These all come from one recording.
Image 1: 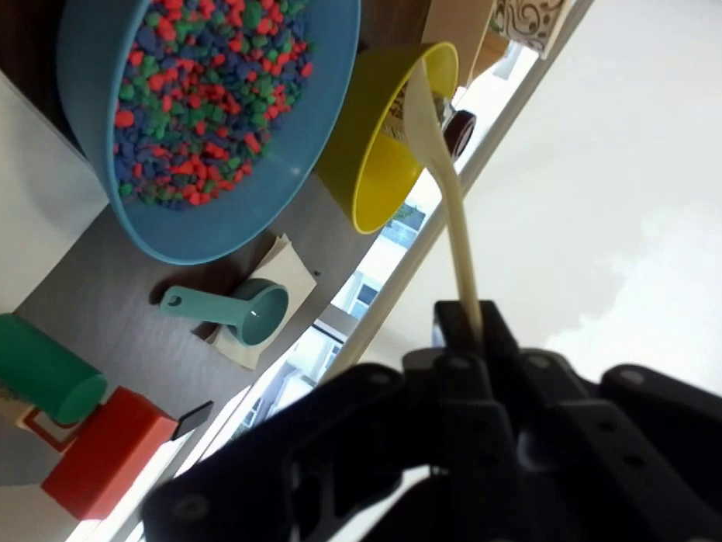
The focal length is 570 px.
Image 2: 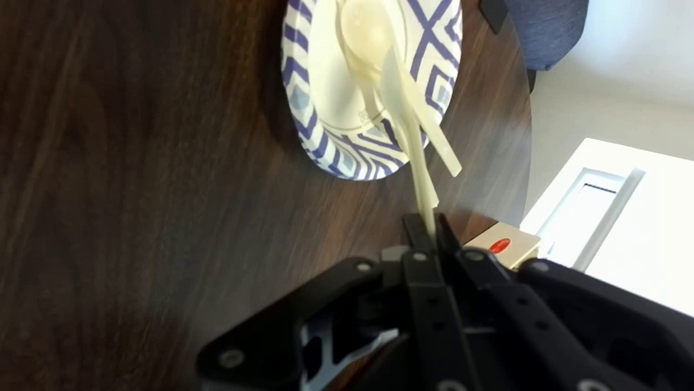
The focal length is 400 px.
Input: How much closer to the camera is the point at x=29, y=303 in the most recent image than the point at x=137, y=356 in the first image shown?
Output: 24.2 centimetres
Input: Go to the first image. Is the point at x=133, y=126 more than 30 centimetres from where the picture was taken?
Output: no
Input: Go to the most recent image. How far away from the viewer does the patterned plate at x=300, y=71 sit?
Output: ~19.0 centimetres
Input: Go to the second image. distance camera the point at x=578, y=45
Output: ~148.3 centimetres
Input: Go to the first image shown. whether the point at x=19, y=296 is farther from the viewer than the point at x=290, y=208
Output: no
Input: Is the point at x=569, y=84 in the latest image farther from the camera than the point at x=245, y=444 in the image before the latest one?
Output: yes
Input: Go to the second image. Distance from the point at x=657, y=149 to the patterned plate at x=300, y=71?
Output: ~154.5 centimetres
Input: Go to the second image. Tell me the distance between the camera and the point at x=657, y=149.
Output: ~132.3 centimetres
